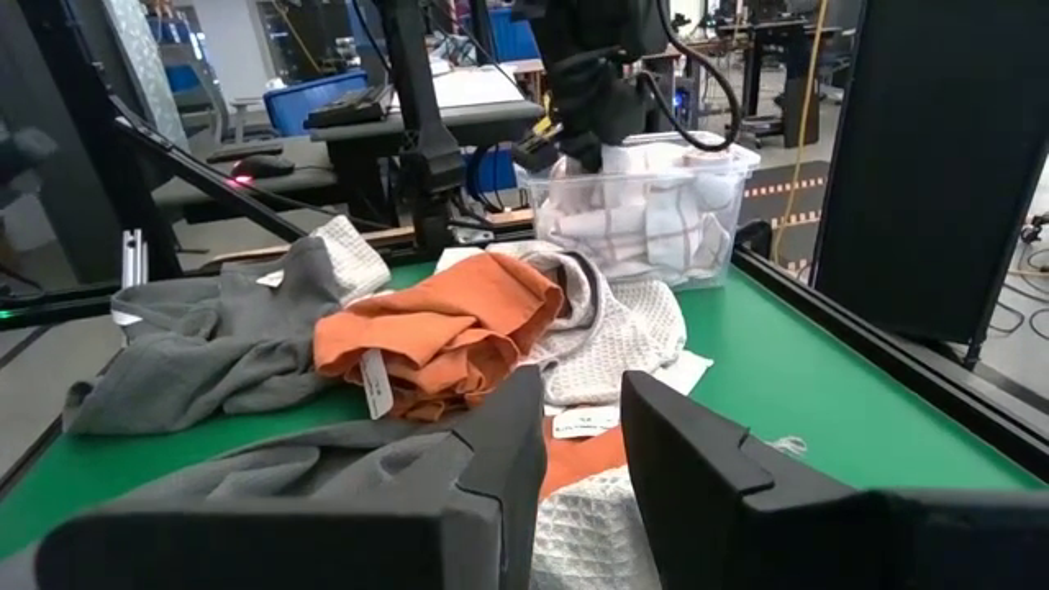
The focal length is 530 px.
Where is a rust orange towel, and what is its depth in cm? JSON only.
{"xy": [453, 328], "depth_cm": 42.2}
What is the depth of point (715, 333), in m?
0.531
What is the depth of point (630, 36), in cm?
46.0
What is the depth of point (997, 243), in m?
1.705
